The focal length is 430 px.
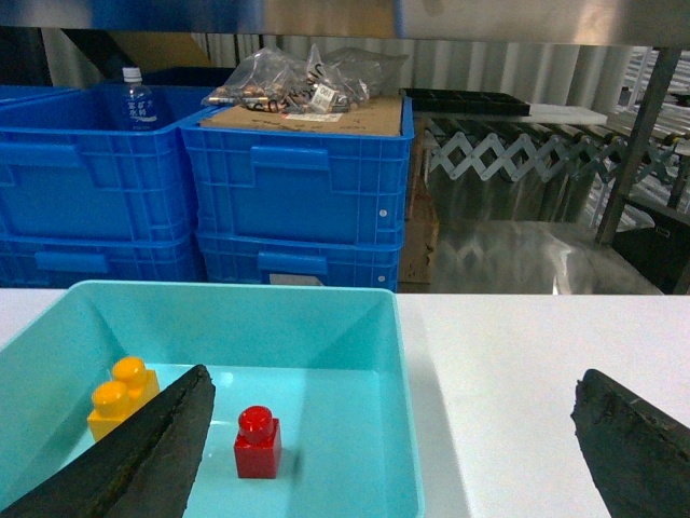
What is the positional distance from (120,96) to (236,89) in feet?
1.072

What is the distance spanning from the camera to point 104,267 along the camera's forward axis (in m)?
0.629

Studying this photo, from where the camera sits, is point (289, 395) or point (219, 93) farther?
point (219, 93)

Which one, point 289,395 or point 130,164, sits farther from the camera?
point 130,164

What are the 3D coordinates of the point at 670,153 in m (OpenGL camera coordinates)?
(1.123, 0.408, -1.513)

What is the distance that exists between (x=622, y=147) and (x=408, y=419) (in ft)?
5.262

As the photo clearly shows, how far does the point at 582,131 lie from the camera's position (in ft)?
5.065

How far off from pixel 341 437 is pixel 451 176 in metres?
1.282

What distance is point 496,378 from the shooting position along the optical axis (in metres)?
0.472

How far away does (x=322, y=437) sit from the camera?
38.8 centimetres

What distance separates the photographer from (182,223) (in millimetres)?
638

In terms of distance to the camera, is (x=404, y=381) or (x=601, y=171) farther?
(x=601, y=171)

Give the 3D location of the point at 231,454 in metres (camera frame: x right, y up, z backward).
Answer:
(-0.102, -0.158, -0.368)

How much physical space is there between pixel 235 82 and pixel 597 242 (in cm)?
124.4

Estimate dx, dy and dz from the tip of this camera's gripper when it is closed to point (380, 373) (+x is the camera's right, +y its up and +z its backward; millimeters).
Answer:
(22, -87, -356)

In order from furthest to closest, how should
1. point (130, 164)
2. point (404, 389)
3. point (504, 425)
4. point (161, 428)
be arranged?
1. point (130, 164)
2. point (504, 425)
3. point (404, 389)
4. point (161, 428)

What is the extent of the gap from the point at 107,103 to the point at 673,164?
178.1 centimetres

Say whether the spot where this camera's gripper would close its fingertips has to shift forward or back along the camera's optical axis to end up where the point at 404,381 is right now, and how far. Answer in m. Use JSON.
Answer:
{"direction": "forward", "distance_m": 0.205}

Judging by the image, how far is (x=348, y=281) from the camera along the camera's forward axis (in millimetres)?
667

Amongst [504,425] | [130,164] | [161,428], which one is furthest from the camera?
[130,164]

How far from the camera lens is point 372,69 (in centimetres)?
85.9

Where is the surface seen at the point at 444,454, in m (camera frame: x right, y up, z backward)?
(0.083, -0.164, -0.383)

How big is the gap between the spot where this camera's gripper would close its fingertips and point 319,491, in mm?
287

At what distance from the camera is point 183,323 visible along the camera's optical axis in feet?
1.453

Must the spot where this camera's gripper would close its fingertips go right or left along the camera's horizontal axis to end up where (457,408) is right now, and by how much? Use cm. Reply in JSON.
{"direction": "right", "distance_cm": 9.7}

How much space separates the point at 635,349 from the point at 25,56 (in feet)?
5.010

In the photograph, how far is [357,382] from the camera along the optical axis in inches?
17.70
